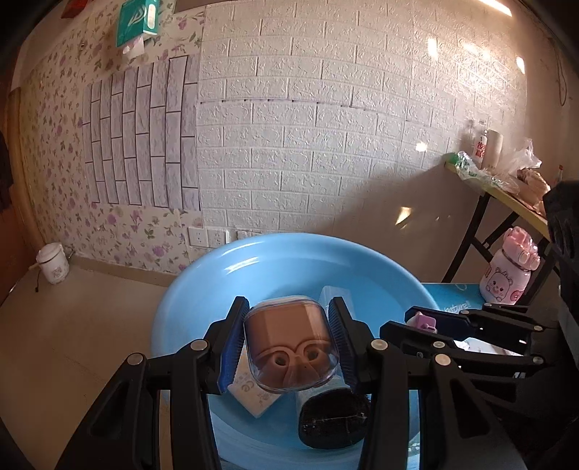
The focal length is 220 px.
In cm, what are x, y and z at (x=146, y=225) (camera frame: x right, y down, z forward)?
(-63.8, -8.8, 84.4)

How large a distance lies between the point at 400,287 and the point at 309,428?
0.18 m

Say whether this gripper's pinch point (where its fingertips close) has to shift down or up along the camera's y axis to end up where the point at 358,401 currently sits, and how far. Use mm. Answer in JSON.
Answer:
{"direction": "down", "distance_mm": 57}

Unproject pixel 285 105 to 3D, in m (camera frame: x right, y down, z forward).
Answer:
(-0.011, -0.430, 0.588)

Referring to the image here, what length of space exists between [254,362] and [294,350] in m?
0.02

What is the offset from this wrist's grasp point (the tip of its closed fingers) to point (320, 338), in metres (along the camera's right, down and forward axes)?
(0.014, 0.006, -0.039)

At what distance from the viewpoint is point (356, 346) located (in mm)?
77

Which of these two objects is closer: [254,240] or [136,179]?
[254,240]

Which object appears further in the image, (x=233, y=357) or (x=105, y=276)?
(x=105, y=276)

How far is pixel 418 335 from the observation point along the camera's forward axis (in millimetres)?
107

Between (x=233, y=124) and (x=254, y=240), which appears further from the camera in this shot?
(x=233, y=124)

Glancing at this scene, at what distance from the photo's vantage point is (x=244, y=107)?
1.943 ft

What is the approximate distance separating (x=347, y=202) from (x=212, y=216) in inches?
19.75

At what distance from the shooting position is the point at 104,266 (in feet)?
3.25

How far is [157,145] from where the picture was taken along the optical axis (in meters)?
0.66

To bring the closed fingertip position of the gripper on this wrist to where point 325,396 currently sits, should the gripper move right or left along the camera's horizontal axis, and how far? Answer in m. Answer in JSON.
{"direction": "right", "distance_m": 0.021}

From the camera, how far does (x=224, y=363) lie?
0.07m

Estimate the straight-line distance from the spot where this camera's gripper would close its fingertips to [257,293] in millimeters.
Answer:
145

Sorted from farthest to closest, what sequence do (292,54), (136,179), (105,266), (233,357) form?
(105,266), (136,179), (292,54), (233,357)

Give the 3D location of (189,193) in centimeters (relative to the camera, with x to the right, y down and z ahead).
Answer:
(-37.1, -19.5, 75.9)

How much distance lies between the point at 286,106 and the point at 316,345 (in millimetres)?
688

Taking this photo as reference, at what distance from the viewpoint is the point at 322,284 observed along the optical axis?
28.0cm

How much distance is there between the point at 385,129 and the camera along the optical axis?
60.6cm

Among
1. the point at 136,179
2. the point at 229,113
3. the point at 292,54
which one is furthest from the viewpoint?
the point at 136,179

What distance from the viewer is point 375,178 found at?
69.9 centimetres

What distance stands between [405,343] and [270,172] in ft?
2.25
